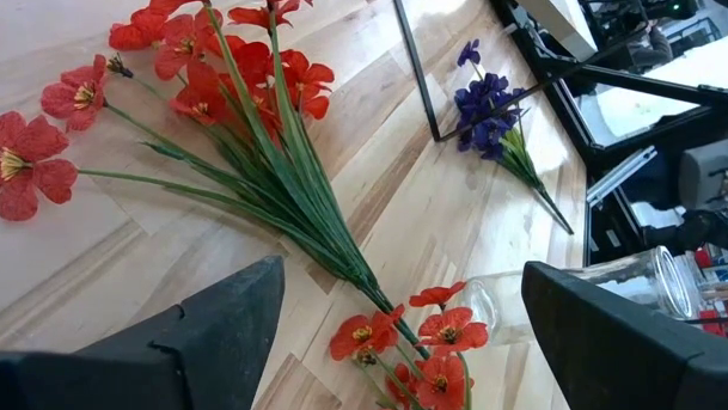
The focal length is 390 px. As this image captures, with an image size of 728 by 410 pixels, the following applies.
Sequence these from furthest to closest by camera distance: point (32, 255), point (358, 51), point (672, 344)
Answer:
point (358, 51)
point (32, 255)
point (672, 344)

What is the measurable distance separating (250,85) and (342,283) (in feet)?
0.410

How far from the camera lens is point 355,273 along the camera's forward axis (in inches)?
9.22

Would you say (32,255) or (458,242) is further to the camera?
(458,242)

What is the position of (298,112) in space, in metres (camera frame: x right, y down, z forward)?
(-0.039, -0.055, 0.233)

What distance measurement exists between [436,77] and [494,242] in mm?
186

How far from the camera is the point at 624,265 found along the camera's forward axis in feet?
0.835

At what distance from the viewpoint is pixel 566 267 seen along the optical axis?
509 mm

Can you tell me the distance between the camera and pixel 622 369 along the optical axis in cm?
7.0

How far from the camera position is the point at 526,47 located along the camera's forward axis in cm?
67.4

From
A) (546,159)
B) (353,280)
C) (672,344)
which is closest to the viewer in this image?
(672,344)

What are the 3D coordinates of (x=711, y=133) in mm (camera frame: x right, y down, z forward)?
(571, -118, 616)

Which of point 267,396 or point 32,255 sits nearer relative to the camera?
point 32,255

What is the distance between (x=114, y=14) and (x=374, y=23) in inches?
8.99

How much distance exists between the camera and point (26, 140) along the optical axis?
0.141 m

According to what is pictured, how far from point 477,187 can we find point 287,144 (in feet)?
0.823

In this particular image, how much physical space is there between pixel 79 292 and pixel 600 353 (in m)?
0.174

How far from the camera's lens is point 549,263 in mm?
471

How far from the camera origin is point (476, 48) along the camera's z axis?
52.3cm

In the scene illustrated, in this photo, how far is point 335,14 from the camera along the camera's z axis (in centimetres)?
32.5

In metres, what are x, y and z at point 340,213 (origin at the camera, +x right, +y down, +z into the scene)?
(-0.014, 0.005, 0.234)

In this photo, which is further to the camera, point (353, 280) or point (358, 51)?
point (358, 51)
